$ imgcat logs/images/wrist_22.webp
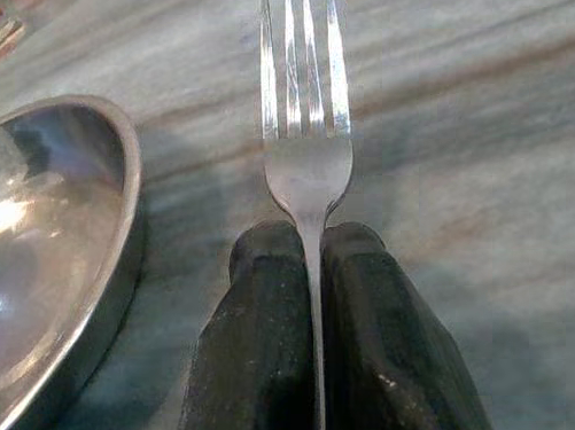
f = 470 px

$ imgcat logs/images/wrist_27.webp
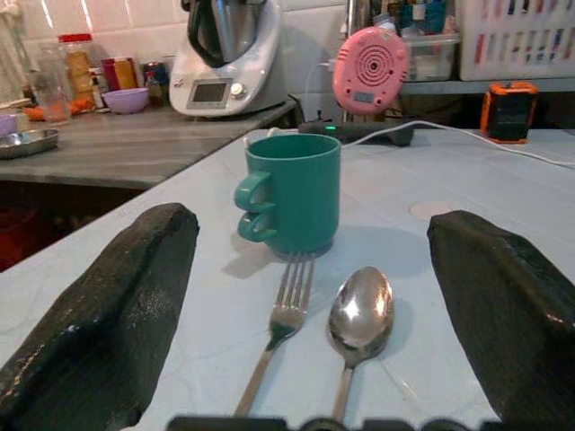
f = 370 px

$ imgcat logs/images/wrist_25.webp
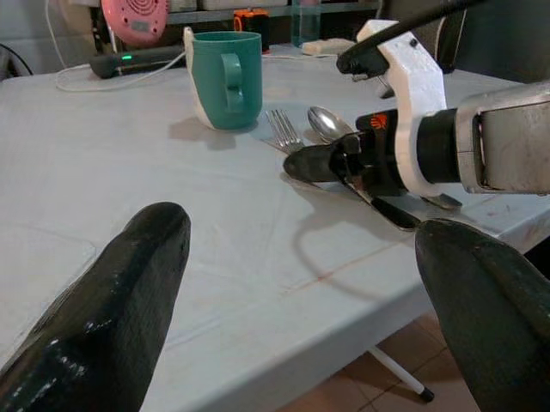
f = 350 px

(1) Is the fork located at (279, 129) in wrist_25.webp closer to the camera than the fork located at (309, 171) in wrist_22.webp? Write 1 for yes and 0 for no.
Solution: 0
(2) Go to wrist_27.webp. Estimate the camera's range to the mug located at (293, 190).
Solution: 27.1cm
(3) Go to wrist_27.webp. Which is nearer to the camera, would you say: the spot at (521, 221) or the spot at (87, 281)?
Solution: the spot at (87, 281)
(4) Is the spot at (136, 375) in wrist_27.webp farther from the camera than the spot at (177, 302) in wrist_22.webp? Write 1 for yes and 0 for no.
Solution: 0
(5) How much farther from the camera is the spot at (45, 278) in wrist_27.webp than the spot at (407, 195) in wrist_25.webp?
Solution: 4.3cm
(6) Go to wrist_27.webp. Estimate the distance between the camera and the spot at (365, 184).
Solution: 45.3cm
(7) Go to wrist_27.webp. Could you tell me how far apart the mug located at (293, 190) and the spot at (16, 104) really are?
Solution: 129.6cm
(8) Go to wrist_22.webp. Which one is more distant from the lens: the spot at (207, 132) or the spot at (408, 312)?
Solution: the spot at (207, 132)
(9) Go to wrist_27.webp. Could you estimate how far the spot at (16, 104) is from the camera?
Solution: 117.2cm
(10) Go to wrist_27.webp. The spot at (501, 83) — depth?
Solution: 58.1cm
